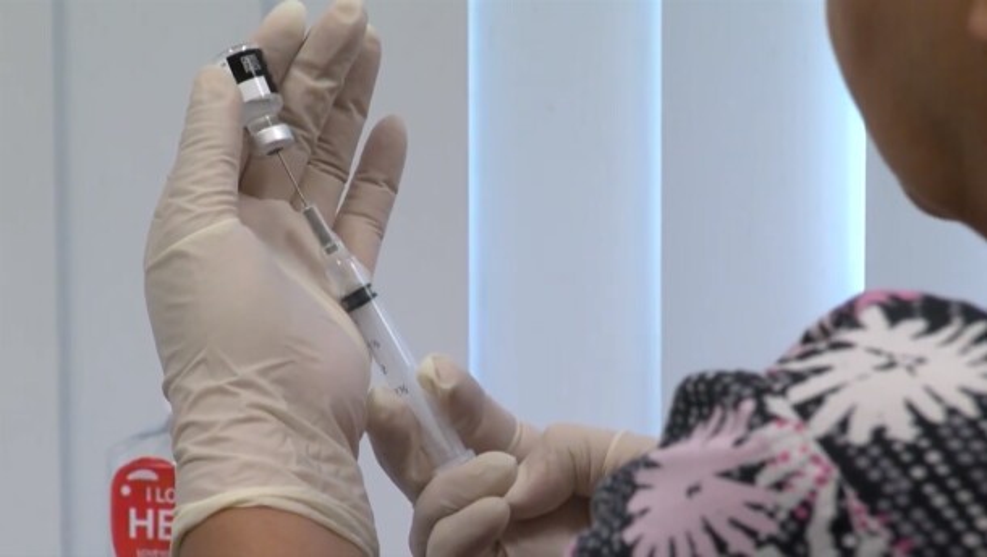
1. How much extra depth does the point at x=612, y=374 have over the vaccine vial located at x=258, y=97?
Around 13.6 cm deeper.
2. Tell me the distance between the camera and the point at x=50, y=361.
The depth is 73.1 cm.
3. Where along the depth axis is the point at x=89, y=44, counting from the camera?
It's 73.0 cm away.
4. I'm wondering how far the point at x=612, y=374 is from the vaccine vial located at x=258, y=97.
Roughly 20.3 cm in a straight line.
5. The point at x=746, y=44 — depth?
I'd say 70.7 cm.
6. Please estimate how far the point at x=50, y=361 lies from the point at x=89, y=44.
Looks like 12.4 cm.
